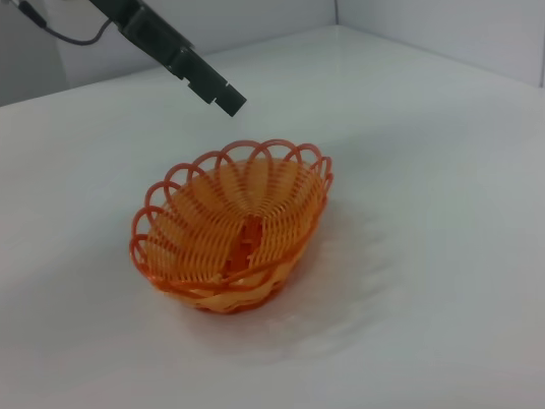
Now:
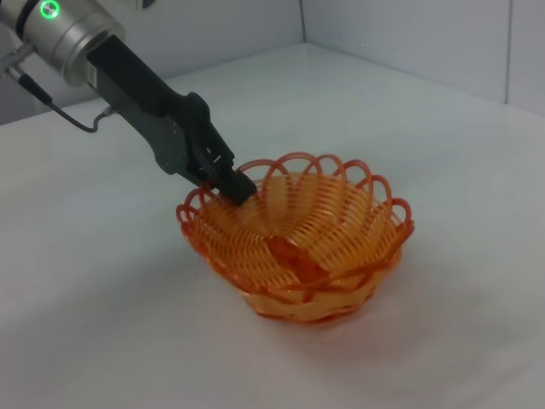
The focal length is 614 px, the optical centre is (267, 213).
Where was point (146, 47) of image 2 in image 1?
[178, 24]
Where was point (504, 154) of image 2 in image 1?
[538, 135]
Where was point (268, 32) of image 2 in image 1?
[300, 12]
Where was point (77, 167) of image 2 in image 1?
[108, 138]
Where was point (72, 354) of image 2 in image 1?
[104, 312]
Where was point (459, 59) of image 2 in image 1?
[493, 41]
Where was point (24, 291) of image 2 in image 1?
[57, 252]
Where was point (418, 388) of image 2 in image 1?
[446, 354]
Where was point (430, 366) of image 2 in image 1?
[459, 335]
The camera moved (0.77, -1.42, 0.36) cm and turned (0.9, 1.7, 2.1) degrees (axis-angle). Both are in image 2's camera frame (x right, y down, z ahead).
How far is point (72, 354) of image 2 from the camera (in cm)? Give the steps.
Match in image 1: (104, 312)
Lens distortion: small
Corrected for the turn = (104, 312) rotated by (-0.9, -1.7, -2.1) degrees = (88, 329)
Parallax in y = 329 - 354 = -25 px
Pixels from centre = 329 - 213 = 116 px
Depth = (focal length * move down - pixels from centre * move ahead) / parallax = (614 * (-1.42) - 116 * 0.36) / (-25) = (-871.88 - 41.76) / (-25) = -913.64 / (-25) = 36.5 cm
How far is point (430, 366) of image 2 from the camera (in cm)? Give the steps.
Match in image 1: (459, 335)
Lens distortion: small
Corrected for the turn = (459, 335) rotated by (-0.9, -1.7, -2.1) degrees = (444, 337)
Parallax in y = 337 - 366 = -29 px
Pixels from centre = 337 - 213 = 124 px
Depth = (focal length * move down - pixels from centre * move ahead) / parallax = (614 * (-1.42) - 124 * 0.36) / (-29) = (-871.88 - 44.64) / (-29) = -916.52 / (-29) = 31.6 cm
